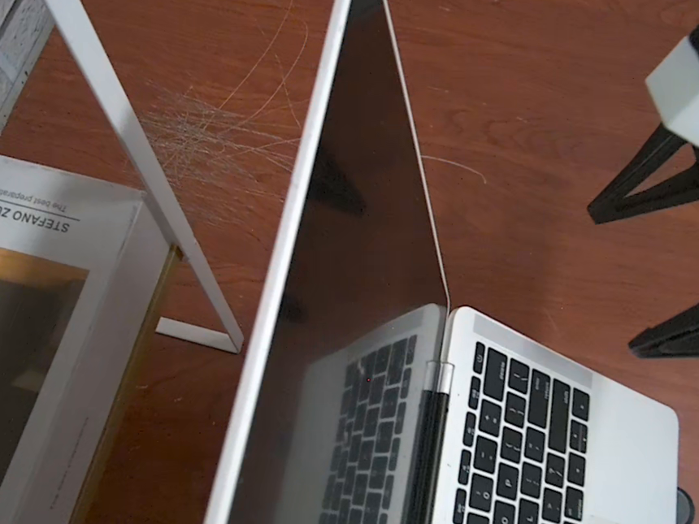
<question>Work out how far the surface at <528, 242> is from the camera's viewpoint. Answer in centimetres. Just the number.</question>
<answer>45.3</answer>
<question>I need to know which is nearer the camera, the surface at <271, 58> or the surface at <531, 259>.</question>
<answer>surface at <531, 259></answer>
<question>What's the distance from my viewpoint to the surface at <486, 128>, in centimetres? Just the number.</question>
<answer>49.6</answer>
<question>What's the camera's distance to the surface at <6, 487>, in centimetres? Just the number.</question>
<answer>19.6</answer>
<question>Is the surface at <566, 140> further away from the camera than the surface at <644, 389>?</question>
<answer>yep</answer>
